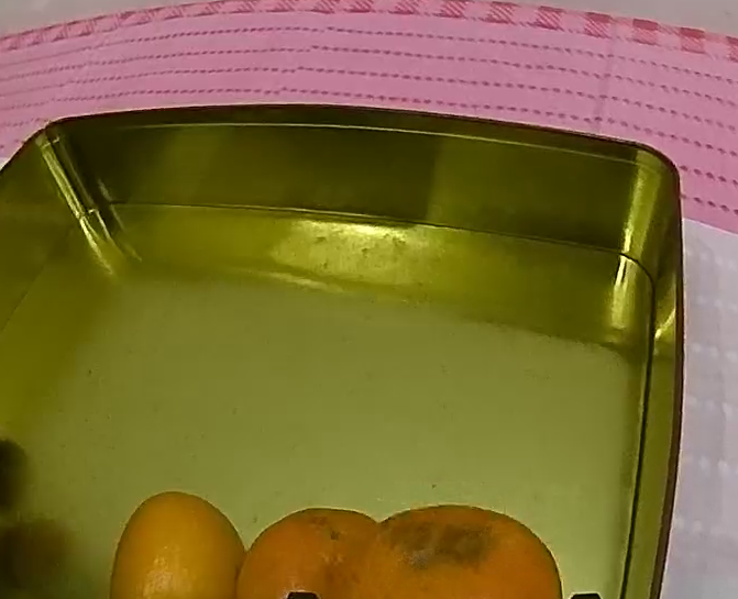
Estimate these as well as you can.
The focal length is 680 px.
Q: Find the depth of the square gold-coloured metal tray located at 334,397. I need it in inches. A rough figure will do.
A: 8
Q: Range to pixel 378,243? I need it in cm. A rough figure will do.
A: 24
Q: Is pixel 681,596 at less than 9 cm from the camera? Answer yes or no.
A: no
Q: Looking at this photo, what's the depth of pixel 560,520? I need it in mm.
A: 166
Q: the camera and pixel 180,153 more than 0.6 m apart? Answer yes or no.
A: no
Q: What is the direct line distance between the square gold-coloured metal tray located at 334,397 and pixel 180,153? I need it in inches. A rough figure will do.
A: 5
